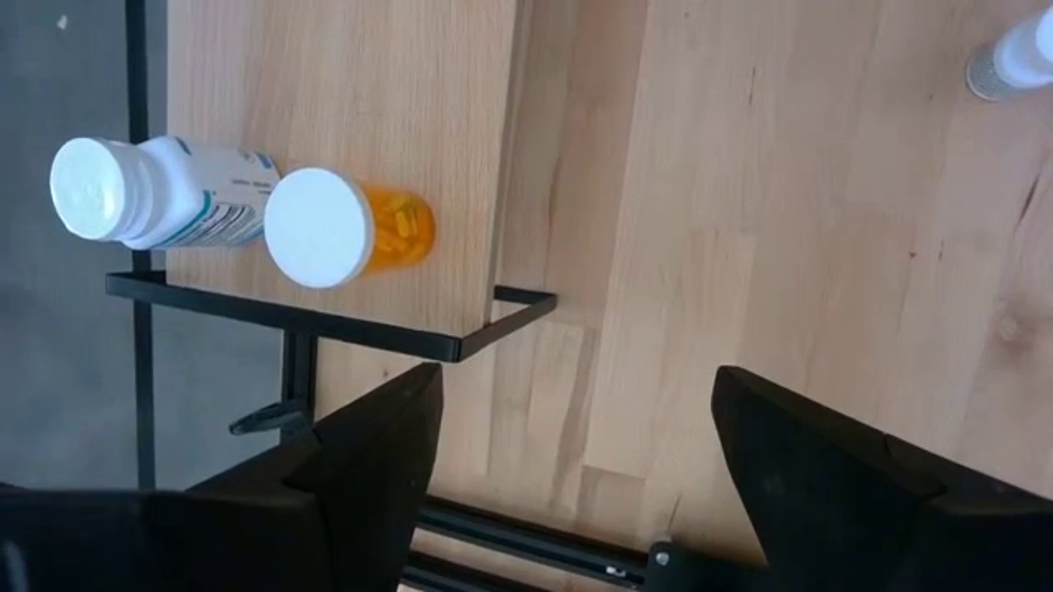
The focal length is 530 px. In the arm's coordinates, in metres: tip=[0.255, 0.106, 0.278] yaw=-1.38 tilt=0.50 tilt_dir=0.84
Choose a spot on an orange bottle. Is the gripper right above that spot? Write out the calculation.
Orange bottle: at (338, 229)
Going straight down, the gripper lands at: (673, 343)
Offset right in the picture ≈ -0.107 m
Offset up in the picture ≈ 0.050 m
Picture right, in the arm's axes = (cos(yaw), sin(yaw)) = (cos(-1.38), sin(-1.38)) = (0.190, -0.982)
Picture up, in the arm's axes = (-sin(yaw), cos(yaw)) = (0.982, 0.190)
Move = offset right * picture right + offset up * picture up = -0.107 * (0.190, -0.982) + 0.050 * (0.982, 0.190) = (0.029, 0.115) m
Goal = tip + move = (0.255, 0.106) + (0.029, 0.115) = (0.284, 0.221) m
Distance to move = sqrt(0.029^2 + 0.115^2) = 0.119 m
Lined up (within 0.02 m)? 0.119 >= 0.02, so no
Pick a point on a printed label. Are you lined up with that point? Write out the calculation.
Printed label: at (241, 203)
Going straight down, the gripper lands at: (673, 343)
Offset right in the picture ≈ -0.185 m
Offset up in the picture ≈ 0.072 m
Picture right, in the arm's axes = (cos(yaw), sin(yaw)) = (cos(-1.38), sin(-1.38)) = (0.190, -0.982)
Picture up, in the arm's axes = (-sin(yaw), cos(yaw)) = (0.982, 0.190)
Move = offset right * picture right + offset up * picture up = -0.185 * (0.190, -0.982) + 0.072 * (0.982, 0.190) = (0.036, 0.195) m
Goal = tip + move = (0.255, 0.106) + (0.036, 0.195) = (0.291, 0.301) m
Distance to move = sqrt(0.036^2 + 0.195^2) = 0.198 m
Lined up (within 0.02 m)? 0.198 >= 0.02, so no
